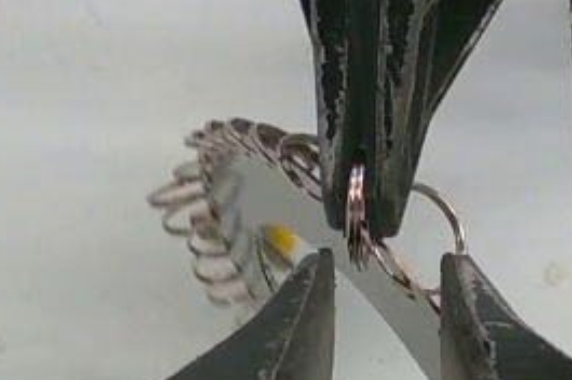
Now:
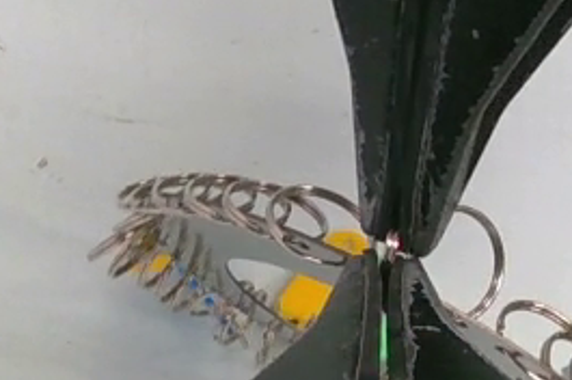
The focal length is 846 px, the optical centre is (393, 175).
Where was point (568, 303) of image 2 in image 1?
out of view
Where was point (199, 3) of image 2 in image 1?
[175, 282]
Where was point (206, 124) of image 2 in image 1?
out of view
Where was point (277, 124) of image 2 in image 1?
out of view
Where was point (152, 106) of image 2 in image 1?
out of view
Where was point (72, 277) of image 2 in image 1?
out of view
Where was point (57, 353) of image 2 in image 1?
out of view
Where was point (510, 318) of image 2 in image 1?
out of view
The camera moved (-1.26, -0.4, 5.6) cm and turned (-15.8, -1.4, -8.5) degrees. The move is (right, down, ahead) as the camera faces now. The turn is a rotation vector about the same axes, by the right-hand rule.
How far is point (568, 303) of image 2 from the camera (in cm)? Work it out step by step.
Match in image 1: out of view, so can't triangulate
Depth by eye ≈ 34.1 cm
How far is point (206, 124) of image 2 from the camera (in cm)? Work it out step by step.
Match in image 1: out of view, so can't triangulate
Depth by eye ≈ 35.7 cm
